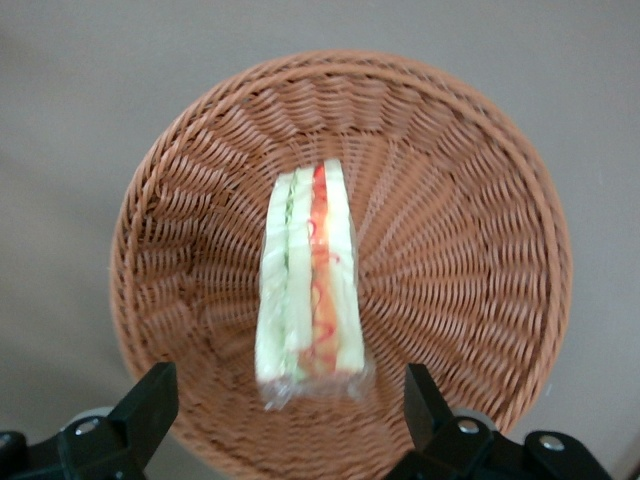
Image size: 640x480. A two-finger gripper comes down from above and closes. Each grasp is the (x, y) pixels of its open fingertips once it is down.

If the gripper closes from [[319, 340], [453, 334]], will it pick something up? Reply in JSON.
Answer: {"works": false, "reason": "finger_hits_object"}

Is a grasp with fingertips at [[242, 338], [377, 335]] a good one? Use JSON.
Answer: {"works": true}

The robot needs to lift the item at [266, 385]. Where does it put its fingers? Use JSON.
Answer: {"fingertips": [[235, 325], [381, 297]]}

